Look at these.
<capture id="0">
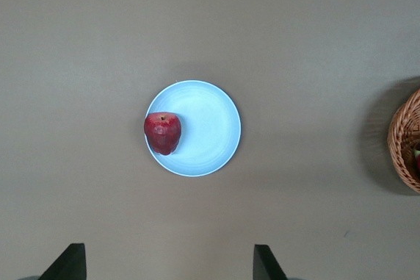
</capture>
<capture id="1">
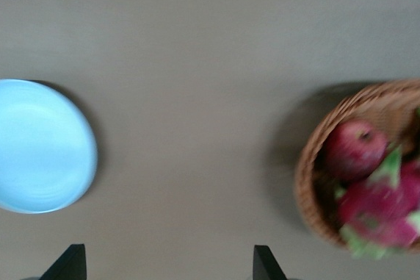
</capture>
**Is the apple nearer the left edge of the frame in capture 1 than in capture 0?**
no

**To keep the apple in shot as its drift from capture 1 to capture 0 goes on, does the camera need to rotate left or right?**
left

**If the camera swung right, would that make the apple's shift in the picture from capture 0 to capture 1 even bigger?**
no

